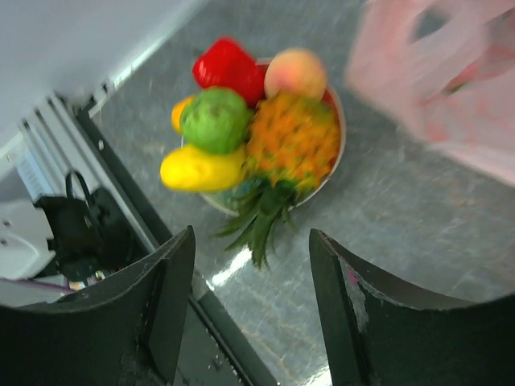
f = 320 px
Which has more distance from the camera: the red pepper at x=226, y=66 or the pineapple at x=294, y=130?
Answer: red pepper
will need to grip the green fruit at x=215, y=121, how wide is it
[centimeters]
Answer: 6.7
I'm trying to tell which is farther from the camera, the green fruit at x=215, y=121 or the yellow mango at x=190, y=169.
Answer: yellow mango
